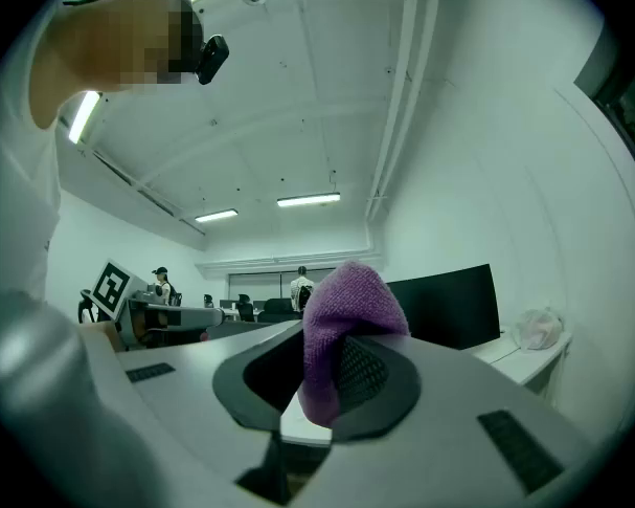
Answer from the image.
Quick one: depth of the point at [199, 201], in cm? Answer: Around 354.3 cm.
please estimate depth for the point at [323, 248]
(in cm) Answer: That's 425.9 cm.
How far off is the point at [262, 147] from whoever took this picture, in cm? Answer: Maybe 230.2 cm.
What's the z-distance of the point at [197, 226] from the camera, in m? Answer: I'd estimate 4.634 m.
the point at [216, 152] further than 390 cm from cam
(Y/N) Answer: N
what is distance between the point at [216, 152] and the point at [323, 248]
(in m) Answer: The distance is about 3.305 m.
